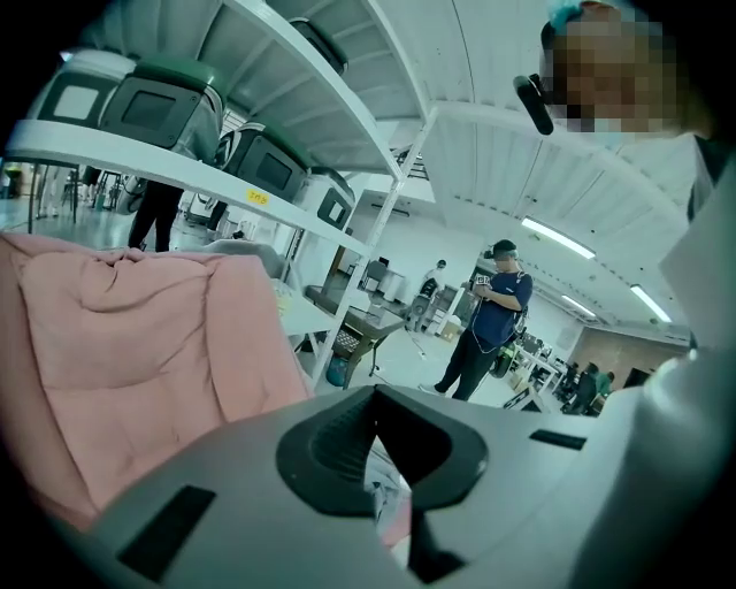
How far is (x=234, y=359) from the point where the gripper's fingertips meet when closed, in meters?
0.342

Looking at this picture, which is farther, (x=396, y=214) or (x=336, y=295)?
(x=396, y=214)

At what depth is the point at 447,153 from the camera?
1931mm

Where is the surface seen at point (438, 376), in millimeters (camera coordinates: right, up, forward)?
(916, -1106, 2147)

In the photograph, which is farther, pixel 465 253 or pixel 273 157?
pixel 465 253

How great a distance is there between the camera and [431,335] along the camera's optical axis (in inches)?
161.81

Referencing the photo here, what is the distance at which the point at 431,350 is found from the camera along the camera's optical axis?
10.125ft

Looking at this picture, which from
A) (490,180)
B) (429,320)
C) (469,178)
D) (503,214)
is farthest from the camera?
(429,320)

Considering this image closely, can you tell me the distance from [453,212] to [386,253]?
1.976 meters

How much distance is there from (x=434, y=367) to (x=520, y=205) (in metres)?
2.915

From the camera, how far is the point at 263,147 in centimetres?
36.2

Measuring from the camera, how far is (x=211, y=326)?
276 millimetres

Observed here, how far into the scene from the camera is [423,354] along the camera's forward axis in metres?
2.709

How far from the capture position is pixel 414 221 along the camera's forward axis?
4.303 m

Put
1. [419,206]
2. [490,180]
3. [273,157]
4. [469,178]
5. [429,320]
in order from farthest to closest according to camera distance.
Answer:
[429,320] > [419,206] > [469,178] > [490,180] > [273,157]

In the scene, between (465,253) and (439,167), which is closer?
(439,167)

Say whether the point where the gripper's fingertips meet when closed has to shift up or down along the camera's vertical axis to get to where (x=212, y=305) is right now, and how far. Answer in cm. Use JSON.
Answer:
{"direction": "up", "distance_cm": 3.3}

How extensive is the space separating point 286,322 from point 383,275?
3.511 metres

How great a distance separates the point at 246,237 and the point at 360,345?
11.780 ft

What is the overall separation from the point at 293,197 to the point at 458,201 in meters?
3.449

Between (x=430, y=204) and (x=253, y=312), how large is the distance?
3.847 meters

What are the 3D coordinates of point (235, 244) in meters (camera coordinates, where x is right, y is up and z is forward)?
(-0.770, 0.290, 0.816)

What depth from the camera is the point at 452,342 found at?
4.121m

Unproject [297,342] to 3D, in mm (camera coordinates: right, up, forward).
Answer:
(-576, -366, 1270)

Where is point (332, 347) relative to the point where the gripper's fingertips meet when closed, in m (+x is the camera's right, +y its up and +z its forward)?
(-0.282, -0.323, 1.087)

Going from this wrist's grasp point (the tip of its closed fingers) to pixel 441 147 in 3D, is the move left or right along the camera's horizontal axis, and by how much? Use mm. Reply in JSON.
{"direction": "right", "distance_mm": 937}

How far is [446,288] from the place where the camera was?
4.102m
